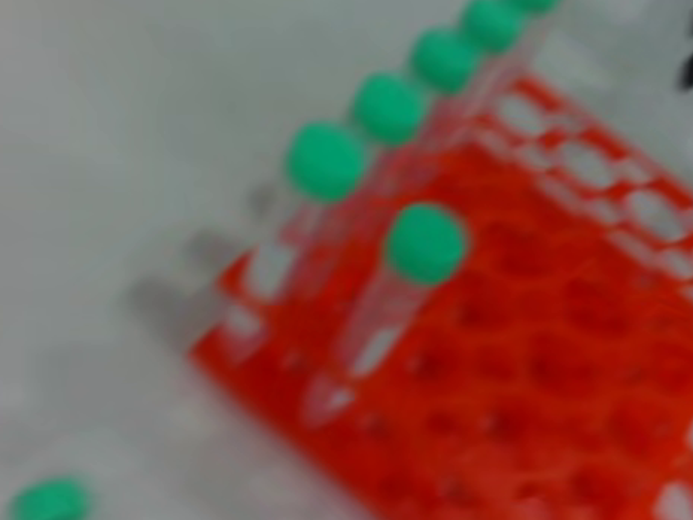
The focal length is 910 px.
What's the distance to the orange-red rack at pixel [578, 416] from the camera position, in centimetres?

30.5 centimetres

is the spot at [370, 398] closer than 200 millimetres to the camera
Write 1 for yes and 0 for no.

0

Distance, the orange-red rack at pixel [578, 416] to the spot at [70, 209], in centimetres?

20.2 centimetres

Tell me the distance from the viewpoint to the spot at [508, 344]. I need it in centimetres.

31.3 centimetres

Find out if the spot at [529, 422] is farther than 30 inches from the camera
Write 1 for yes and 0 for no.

0

